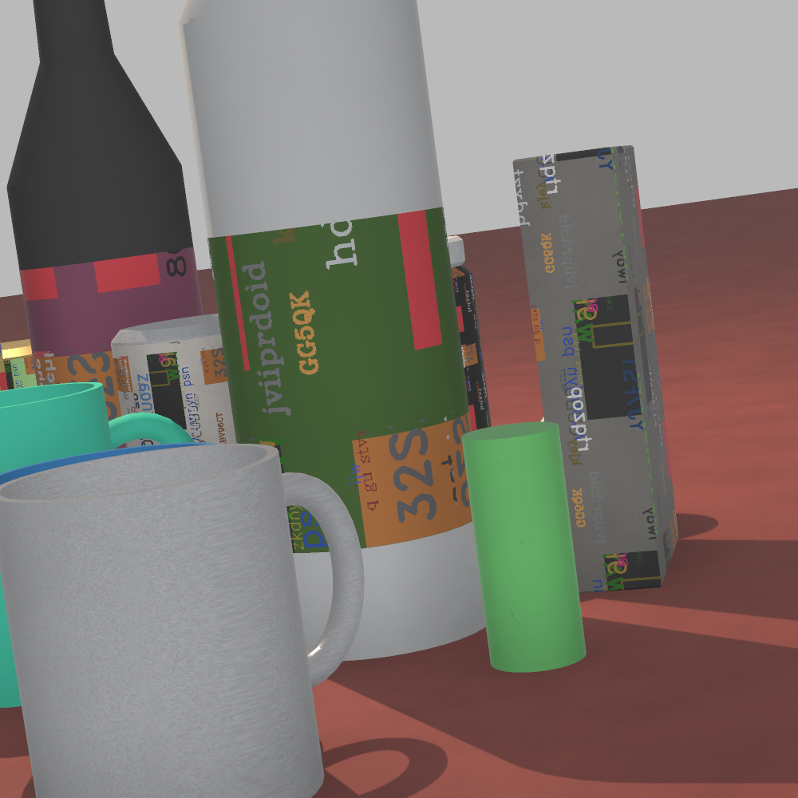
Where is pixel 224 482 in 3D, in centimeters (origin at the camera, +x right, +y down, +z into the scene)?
(-4.6, 2.2, 47.9)

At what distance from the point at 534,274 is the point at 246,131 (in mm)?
128

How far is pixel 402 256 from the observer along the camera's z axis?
0.636m

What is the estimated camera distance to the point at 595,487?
692 millimetres

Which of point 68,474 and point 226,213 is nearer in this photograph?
point 68,474

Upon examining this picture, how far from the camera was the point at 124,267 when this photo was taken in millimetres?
755

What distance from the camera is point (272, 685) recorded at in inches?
19.30

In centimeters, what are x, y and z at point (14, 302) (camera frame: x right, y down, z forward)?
(-98.2, -24.8, 462.0)

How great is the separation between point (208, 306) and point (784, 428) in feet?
7.308

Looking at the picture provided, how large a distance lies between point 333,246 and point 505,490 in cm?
10.7

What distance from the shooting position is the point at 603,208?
2.218 ft

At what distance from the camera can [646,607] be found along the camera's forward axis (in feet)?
2.182

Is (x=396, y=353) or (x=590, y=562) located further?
(x=590, y=562)

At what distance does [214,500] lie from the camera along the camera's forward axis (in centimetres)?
47.7

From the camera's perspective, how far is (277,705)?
49.1 centimetres

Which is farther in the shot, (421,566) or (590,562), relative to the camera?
(590,562)

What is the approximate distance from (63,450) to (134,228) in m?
0.146
